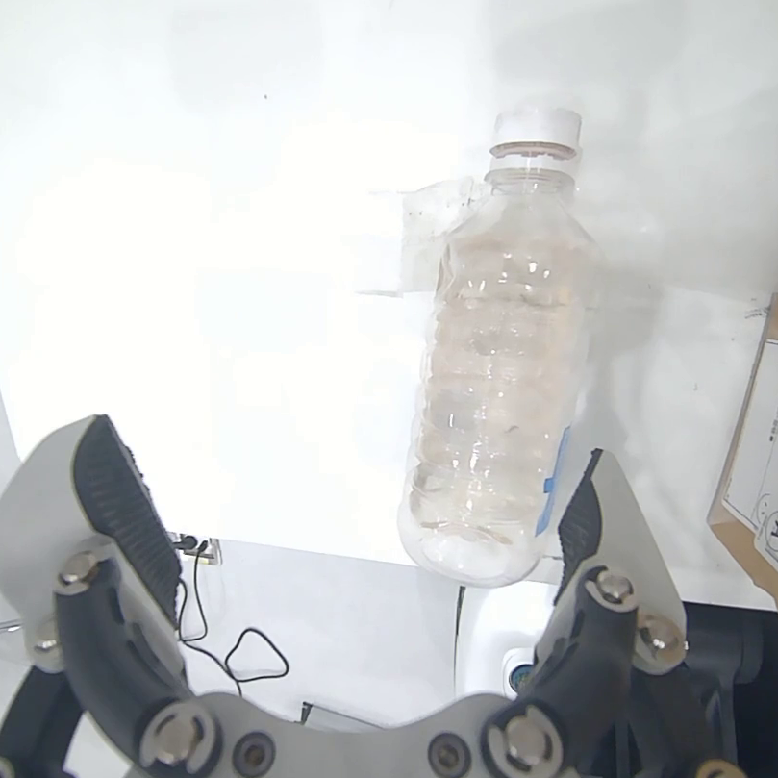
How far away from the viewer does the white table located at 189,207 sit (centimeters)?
Approximately 23.1 cm
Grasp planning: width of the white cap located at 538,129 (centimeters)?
Approximately 1.9 cm
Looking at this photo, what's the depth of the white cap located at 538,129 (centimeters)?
Approximately 14.6 cm
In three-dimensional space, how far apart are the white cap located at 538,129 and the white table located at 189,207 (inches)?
Approximately 6.6 in
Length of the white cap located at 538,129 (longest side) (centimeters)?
Approximately 2.8 cm
